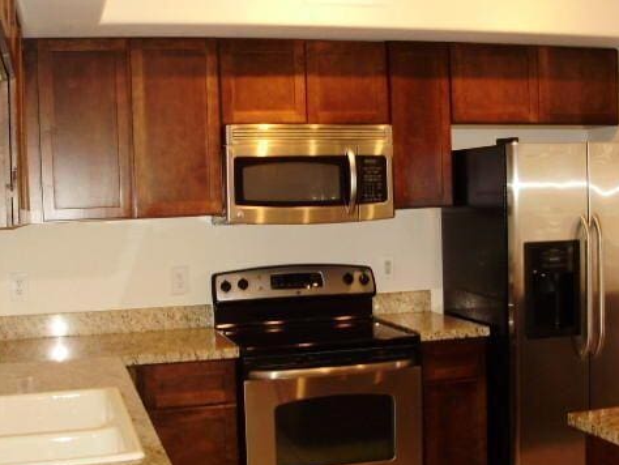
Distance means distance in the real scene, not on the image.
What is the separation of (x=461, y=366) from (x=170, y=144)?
61.5 inches

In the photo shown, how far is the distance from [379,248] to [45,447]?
226 cm

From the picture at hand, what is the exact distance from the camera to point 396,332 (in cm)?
357

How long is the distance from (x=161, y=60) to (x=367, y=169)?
984 mm

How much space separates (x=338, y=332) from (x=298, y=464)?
596 millimetres

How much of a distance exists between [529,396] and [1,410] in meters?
2.10

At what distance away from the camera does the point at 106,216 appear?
3.46 meters

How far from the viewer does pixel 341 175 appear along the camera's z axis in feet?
11.8

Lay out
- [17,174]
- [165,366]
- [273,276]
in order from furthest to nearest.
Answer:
[273,276], [165,366], [17,174]

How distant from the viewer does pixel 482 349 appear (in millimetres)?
3627

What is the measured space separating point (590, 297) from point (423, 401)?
2.72 feet

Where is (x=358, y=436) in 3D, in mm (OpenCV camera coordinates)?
(201, 839, 3411)

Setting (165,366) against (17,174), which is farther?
(165,366)

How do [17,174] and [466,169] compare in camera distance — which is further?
[466,169]

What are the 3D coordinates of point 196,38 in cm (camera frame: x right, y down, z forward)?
(-48, -82, 353)

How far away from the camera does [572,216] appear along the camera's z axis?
3.50 meters

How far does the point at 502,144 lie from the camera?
3.47 metres

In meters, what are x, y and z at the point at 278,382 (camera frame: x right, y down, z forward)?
(-0.12, 0.59, 3.29)

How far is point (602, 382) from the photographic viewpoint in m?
3.56

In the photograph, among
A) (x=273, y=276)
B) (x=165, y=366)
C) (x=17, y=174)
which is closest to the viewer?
(x=17, y=174)

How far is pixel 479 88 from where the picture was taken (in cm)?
384

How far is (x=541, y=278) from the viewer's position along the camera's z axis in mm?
3485
